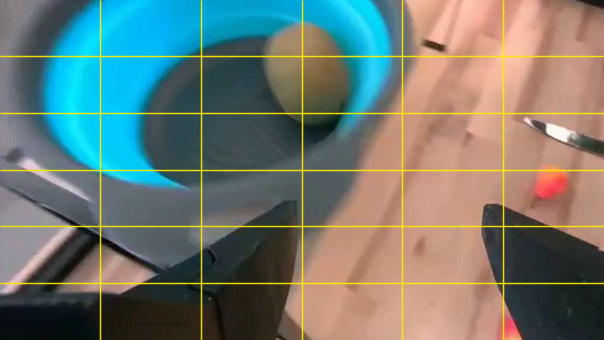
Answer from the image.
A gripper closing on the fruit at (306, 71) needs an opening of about 1.9 inches.
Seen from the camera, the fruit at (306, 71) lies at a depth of 8.6 inches.
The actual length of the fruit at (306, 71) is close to 2.7 inches.
